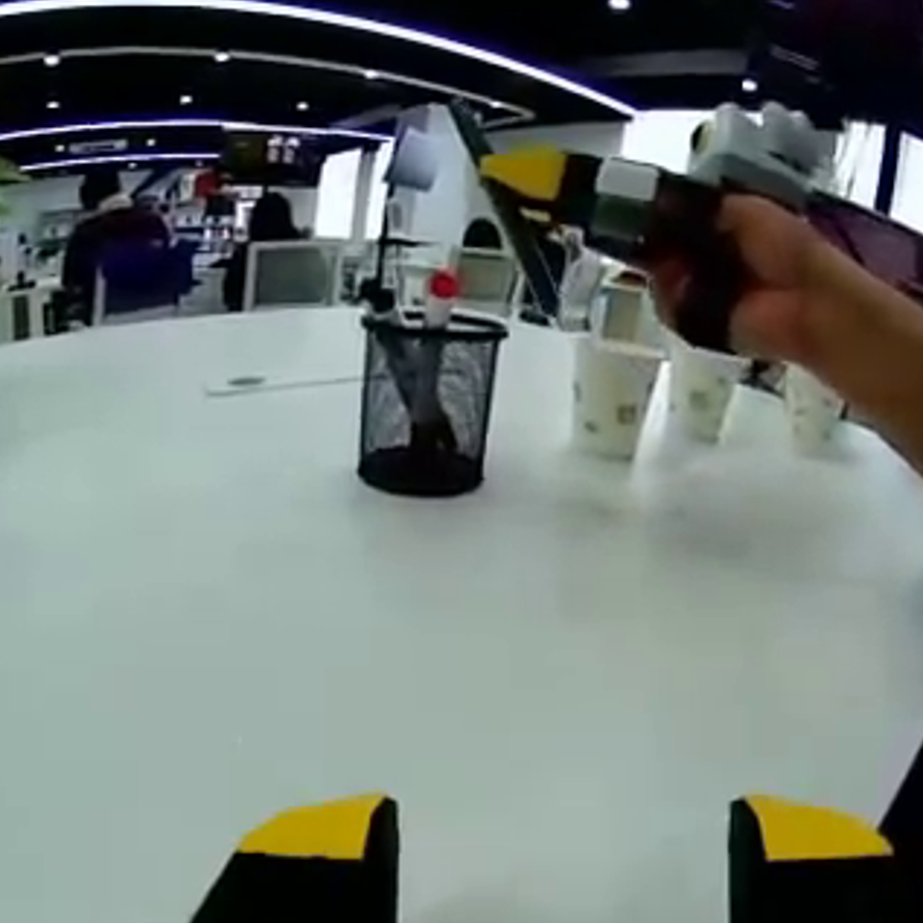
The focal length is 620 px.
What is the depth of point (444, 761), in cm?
18.0
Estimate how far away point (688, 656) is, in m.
0.252
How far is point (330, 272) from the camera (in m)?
2.521
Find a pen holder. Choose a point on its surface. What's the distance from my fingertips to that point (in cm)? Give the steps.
Where the fingertips would meet: at (537, 774), depth ~ 12.4 cm
Pen holder: at (429, 382), depth ~ 33.0 cm
Ahead = object depth - fingertip depth = 33.0 - 12.4 = 20.6 cm
Right of the fingertips ~ -6.4 cm
Down from the fingertips ~ -13.6 cm
Straight-line distance = sqrt(ahead**2 + right**2 + down**2) = sqrt(20.6**2 + (-6.4)**2 + (-13.6)**2) = 25.5 cm
